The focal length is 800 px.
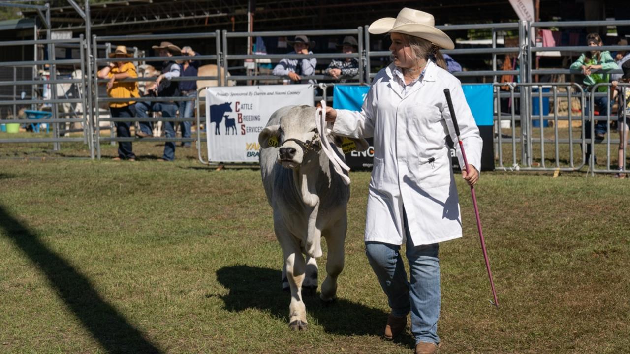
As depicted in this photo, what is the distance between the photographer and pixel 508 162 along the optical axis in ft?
44.7

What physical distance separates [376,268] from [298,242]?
3.18 ft

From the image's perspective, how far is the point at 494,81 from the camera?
15.9m

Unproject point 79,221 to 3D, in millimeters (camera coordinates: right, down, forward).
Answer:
(-2904, 549, 9844)

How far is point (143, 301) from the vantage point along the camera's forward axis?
21.4 ft

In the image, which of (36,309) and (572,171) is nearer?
(36,309)

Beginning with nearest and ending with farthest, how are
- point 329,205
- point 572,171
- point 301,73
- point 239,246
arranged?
point 329,205, point 239,246, point 572,171, point 301,73

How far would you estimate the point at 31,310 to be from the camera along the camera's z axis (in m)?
6.29

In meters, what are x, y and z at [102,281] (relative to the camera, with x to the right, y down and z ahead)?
(-1.90, 0.93, 7.13)

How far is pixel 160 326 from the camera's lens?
589 cm

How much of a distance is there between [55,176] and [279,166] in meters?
8.21

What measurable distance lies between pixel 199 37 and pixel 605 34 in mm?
11647

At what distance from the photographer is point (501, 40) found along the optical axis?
93.6ft

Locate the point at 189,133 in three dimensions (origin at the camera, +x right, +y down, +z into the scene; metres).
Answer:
(-2.53, -0.87, 16.12)

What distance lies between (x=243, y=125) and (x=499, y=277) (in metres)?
7.39

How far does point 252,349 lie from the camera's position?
213 inches

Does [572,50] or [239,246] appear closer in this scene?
[239,246]

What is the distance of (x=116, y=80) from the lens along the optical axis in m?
15.7

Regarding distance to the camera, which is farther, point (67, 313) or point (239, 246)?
point (239, 246)

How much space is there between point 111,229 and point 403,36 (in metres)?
5.43

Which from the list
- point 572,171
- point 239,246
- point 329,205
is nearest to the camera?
point 329,205

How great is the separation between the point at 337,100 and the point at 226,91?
80.4 inches

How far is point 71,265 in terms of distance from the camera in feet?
25.4
